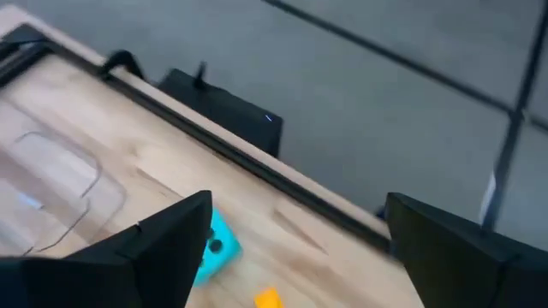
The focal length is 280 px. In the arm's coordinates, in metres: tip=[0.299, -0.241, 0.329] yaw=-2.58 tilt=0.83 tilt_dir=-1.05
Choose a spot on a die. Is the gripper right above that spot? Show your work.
Die: pixel (214, 248)
Going straight down, the gripper lands at: (269, 271)
Gap right in the image: about -0.073 m
Gap up in the image: about 0.020 m
Image right, in the arm's axes = (cos(yaw), sin(yaw)) = (cos(-2.58), sin(-2.58)) = (-0.846, -0.533)
Image up, in the arm's axes = (-sin(yaw), cos(yaw)) = (0.533, -0.846)
Move = gap right * image right + gap up * image up = -0.073 * (-0.846, -0.533) + 0.020 * (0.533, -0.846) = (0.072, 0.022) m
Goal = tip + move = (0.299, -0.241) + (0.072, 0.022) = (0.371, -0.219) m
Distance to move = sqrt(0.072^2 + 0.022^2) = 0.075 m
Lined up (within 0.02 m)? 0.075 >= 0.02, so no
